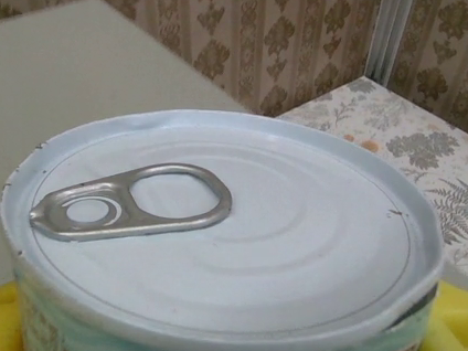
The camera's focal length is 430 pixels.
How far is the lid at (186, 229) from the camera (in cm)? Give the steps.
Actual size ≈ 6.8 cm
Endpoints: (1, 205), (441, 264)
Size in the image = √((441 − 1)² + (264 − 205)²) = 444 px
Depth = focal length × actual size ÷ size in the image = 430 × 6.8 ÷ 444 = 6.6 cm
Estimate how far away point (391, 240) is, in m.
0.07
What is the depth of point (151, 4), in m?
0.56
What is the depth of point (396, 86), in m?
0.94
